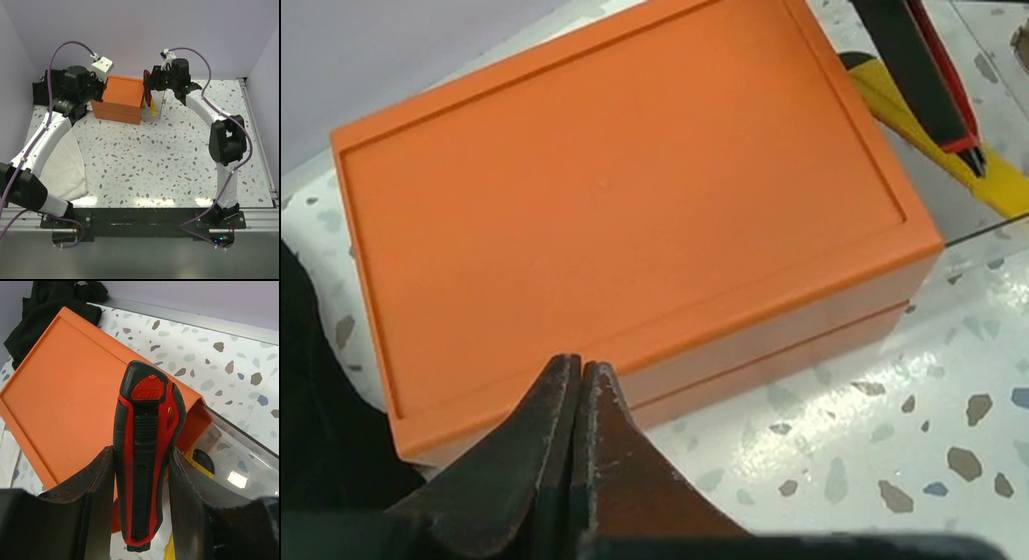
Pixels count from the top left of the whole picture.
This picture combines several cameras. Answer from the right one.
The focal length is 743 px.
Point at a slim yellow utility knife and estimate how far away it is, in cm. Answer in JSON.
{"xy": [1005, 187], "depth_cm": 34.8}
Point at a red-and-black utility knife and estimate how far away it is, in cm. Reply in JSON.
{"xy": [906, 48], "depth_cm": 27.4}
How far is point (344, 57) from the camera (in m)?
0.504
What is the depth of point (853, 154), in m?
0.304
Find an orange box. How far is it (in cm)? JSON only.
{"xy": [612, 171], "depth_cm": 32.2}
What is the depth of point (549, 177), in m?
0.326
